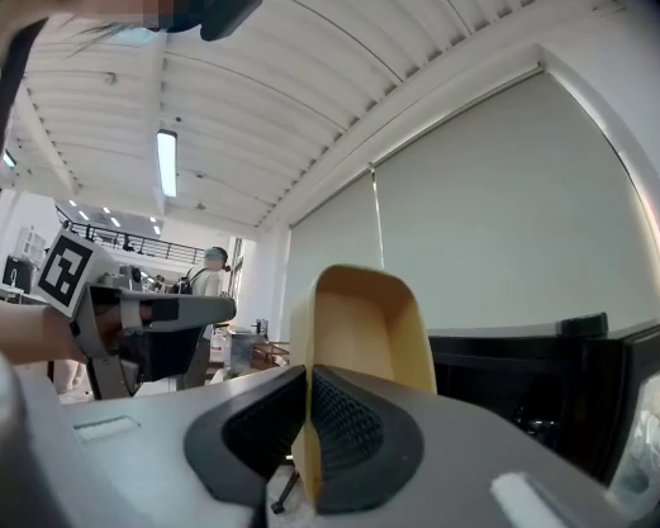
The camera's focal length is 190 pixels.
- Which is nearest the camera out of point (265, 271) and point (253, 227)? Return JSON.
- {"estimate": "point (265, 271)"}
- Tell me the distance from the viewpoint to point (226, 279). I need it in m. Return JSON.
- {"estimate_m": 7.40}
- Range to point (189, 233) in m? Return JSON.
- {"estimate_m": 6.75}
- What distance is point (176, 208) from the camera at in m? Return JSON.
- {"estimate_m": 2.78}
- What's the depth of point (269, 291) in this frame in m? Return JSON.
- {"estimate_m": 2.82}
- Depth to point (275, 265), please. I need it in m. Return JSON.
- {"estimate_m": 2.84}
